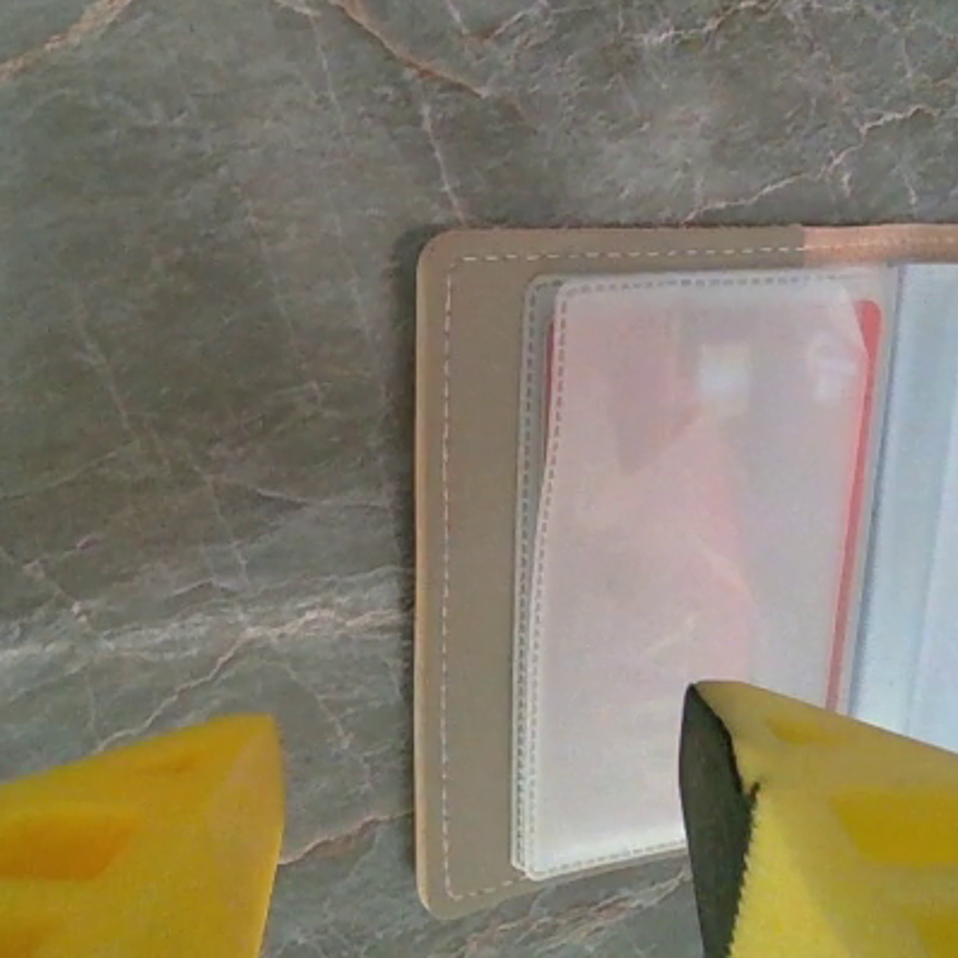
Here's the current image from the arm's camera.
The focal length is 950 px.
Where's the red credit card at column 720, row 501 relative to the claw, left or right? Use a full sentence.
With respect to the fingers, the red credit card at column 720, row 501 is located on the right.

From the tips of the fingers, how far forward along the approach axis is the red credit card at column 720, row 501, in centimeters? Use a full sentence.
To be level with the red credit card at column 720, row 501, the gripper must still advance 5.1 centimeters.

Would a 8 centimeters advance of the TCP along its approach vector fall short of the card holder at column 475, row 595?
No.

